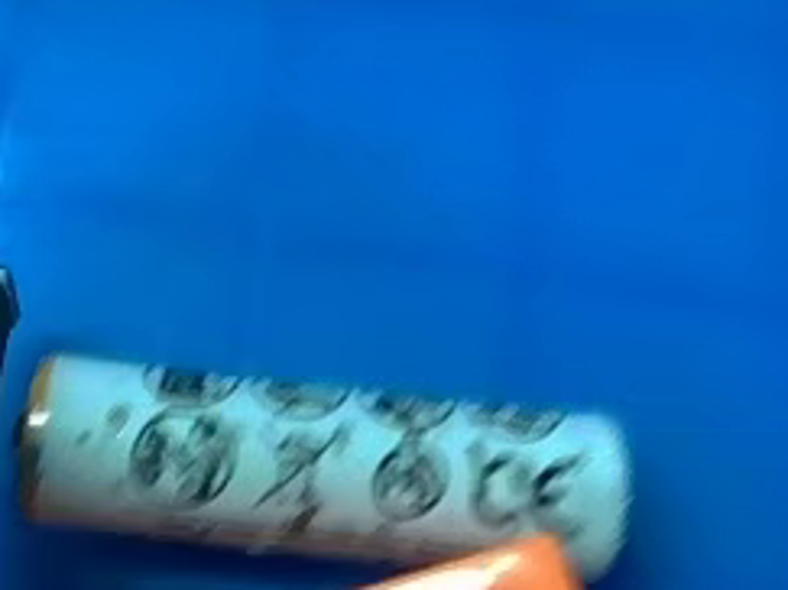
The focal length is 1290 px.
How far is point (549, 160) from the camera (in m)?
0.119
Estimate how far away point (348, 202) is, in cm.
11.6
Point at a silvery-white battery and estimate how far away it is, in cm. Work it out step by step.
Position in the image: (131, 448)
Edge pixels: (25, 438), (628, 504)
Size in pixels = √((628 − 25)² + (504 − 438)²) = 607 px
Physical size ≈ 4.7 cm
Depth = focal length × physical size ÷ size in pixels = 1290 × 4.7 ÷ 607 = 10.0 cm
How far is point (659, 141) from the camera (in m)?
0.121
